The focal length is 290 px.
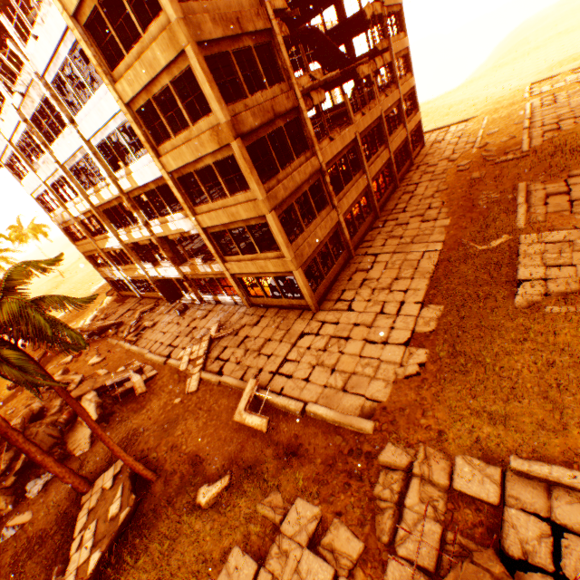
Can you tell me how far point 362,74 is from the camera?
19.0 metres

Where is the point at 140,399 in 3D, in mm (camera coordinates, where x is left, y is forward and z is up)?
(7852, 15273, -5751)

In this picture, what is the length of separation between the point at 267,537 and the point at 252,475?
231cm

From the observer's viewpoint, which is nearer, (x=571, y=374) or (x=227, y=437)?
(x=571, y=374)

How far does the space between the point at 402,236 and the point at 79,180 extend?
2131 centimetres

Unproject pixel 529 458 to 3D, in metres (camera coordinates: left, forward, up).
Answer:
(-5.24, 6.34, -3.68)

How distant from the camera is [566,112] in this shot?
21.7 metres

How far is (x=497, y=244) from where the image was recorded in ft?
43.3

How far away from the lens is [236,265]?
16031 mm

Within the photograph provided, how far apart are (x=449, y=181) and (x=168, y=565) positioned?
2479 cm

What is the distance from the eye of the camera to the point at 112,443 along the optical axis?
980cm

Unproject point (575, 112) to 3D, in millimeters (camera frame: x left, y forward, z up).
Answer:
(-20700, 21062, 12868)

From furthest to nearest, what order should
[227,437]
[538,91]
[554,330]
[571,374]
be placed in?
[538,91], [227,437], [554,330], [571,374]

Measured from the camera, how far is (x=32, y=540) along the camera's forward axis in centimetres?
1076

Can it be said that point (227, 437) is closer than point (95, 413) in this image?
Yes

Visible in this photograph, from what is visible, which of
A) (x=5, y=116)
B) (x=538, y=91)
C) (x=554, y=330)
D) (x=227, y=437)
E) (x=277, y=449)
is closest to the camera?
(x=554, y=330)

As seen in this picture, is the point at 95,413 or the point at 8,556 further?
the point at 95,413

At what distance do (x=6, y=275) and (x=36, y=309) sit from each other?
92.1 inches

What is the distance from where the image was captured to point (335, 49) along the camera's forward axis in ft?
71.8

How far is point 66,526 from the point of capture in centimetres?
1077

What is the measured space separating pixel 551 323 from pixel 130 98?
17373 mm

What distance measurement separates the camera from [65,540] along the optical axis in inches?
409

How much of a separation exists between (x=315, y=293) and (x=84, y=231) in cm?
2095
